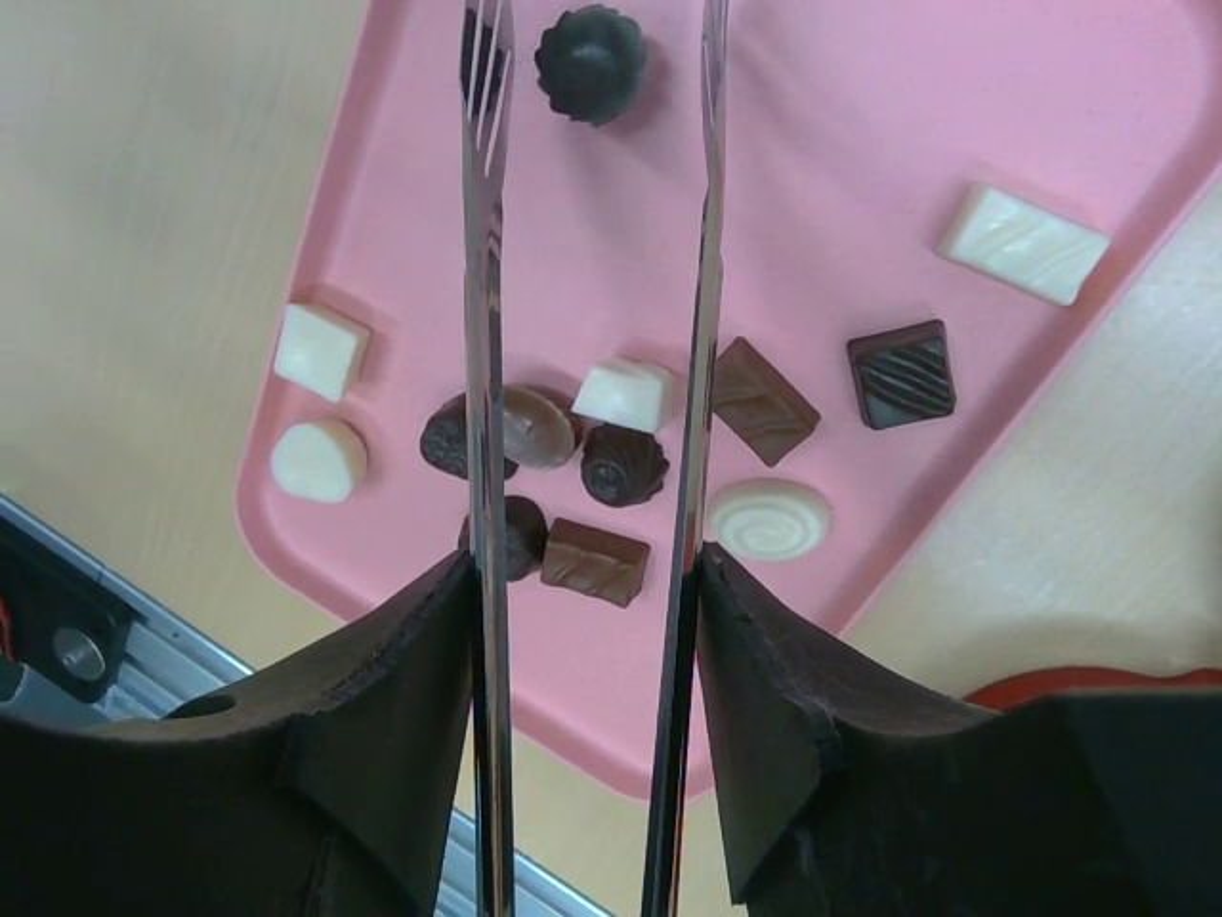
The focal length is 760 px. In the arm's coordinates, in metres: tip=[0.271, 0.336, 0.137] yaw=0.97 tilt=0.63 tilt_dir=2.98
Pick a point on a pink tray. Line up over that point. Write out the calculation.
Pink tray: pixel (871, 106)
Spot straight below the gripper: (691, 432)
Error right in the image: about 0.047 m
Error up in the image: about 0.093 m
Image right, in the arm's axes = (cos(yaw), sin(yaw)) = (cos(0.97), sin(0.97)) = (0.565, 0.825)
Image up, in the arm's axes = (-sin(yaw), cos(yaw)) = (-0.825, 0.565)
Move = error right * image right + error up * image up = 0.047 * (0.565, 0.825) + 0.093 * (-0.825, 0.565) = (-0.050, 0.091) m
Goal = tip + move = (0.271, 0.336) + (-0.050, 0.091) = (0.221, 0.427) m
Distance to move = sqrt((-0.050)^2 + 0.091^2) = 0.104 m
Lined up to begin with (within 0.02 m)? 0.104 >= 0.02, so no
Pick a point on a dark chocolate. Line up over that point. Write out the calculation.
Dark chocolate: pixel (902, 367)
Spot straight below the gripper: (691, 432)
Error right in the image: about 0.060 m
Error up in the image: about 0.025 m
Image right, in the arm's axes = (cos(yaw), sin(yaw)) = (cos(0.97), sin(0.97)) = (0.565, 0.825)
Image up, in the arm's axes = (-sin(yaw), cos(yaw)) = (-0.825, 0.565)
Move = error right * image right + error up * image up = 0.060 * (0.565, 0.825) + 0.025 * (-0.825, 0.565) = (0.013, 0.064) m
Goal = tip + move = (0.271, 0.336) + (0.013, 0.064) = (0.284, 0.400) m
Distance to move = sqrt(0.013^2 + 0.064^2) = 0.065 m
Lined up to begin with (within 0.02 m)? 0.065 >= 0.02, so no
